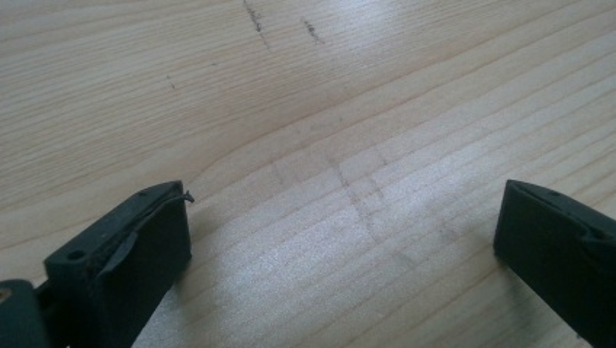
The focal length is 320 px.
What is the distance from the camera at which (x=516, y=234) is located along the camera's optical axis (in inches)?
2.97

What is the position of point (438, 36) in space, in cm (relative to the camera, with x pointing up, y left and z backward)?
(6.0, -5.7, -13.8)

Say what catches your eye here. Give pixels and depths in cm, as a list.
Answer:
- table [304, 109]: 12.1 cm

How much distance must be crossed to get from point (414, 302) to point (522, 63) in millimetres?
110

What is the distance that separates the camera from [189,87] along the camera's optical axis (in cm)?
12.6

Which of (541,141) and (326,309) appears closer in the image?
(326,309)

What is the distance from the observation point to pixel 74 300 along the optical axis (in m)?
0.055

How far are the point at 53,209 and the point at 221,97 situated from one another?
0.069 m

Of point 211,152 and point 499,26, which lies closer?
point 211,152

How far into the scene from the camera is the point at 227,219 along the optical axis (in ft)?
0.336

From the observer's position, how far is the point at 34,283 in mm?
95

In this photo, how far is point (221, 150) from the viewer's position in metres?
0.114

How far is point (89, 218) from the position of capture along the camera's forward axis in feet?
0.341

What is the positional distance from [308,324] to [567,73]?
14.1 centimetres

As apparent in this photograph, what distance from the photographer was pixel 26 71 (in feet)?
0.433

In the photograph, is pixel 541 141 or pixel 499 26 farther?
pixel 499 26

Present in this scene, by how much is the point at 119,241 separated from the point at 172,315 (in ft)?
0.127

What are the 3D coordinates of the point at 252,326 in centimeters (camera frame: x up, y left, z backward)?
(-4.3, 1.6, -8.9)
